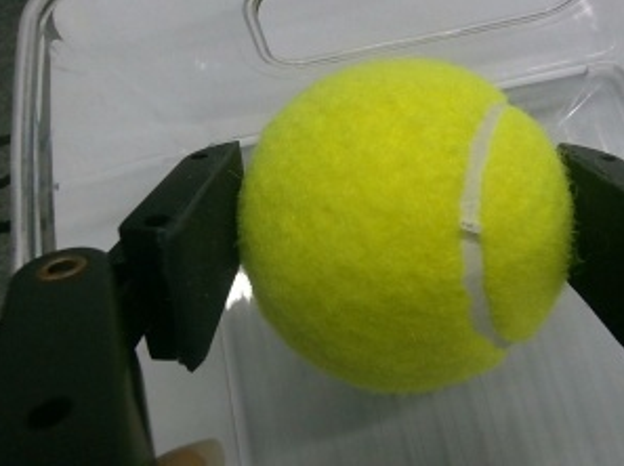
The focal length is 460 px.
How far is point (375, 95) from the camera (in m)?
0.08
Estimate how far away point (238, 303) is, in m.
0.13
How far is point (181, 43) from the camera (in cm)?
16.4
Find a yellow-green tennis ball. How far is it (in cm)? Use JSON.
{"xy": [406, 210], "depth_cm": 7.7}
